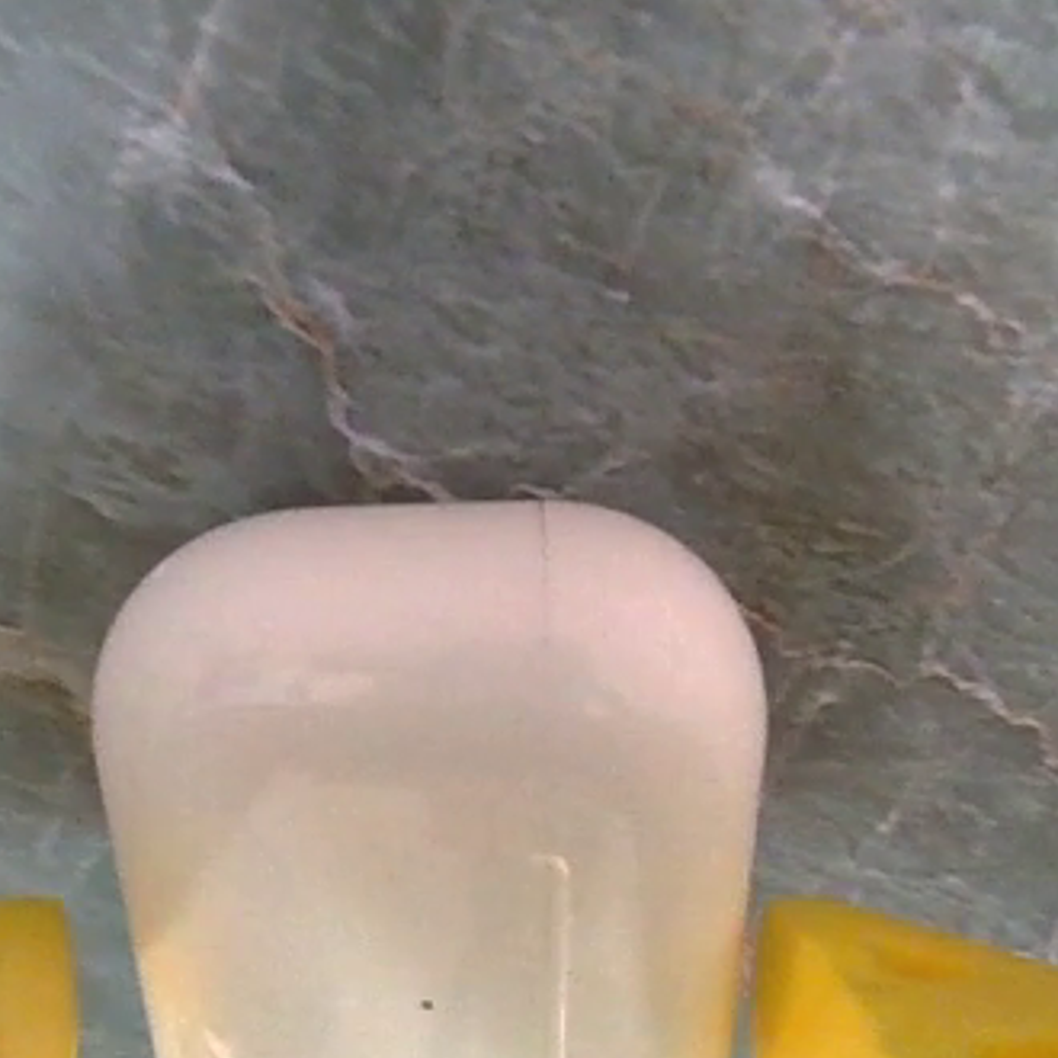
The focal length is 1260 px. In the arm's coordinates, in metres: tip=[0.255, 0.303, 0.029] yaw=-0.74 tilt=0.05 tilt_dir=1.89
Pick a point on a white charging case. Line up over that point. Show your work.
White charging case: at (431, 755)
Spot straight below the gripper: (415, 957)
Error right in the image ≈ 0.001 m
Error up in the image ≈ 0.024 m
Image right, in the arm's axes = (cos(yaw), sin(yaw)) = (cos(-0.74), sin(-0.74)) = (0.738, -0.674)
Image up, in the arm's axes = (-sin(yaw), cos(yaw)) = (0.674, 0.738)
Move = error right × image right + error up × image up = 0.001 × (0.738, -0.674) + 0.024 × (0.674, 0.738) = (0.017, 0.017) m
Target = tip + move = (0.255, 0.303) + (0.017, 0.017) = (0.272, 0.320) m
Length of the move = √(0.017² + 0.017²) = 0.024 m
Lined up already (within 0.02 m)? 0.024 ≥ 0.02, so no
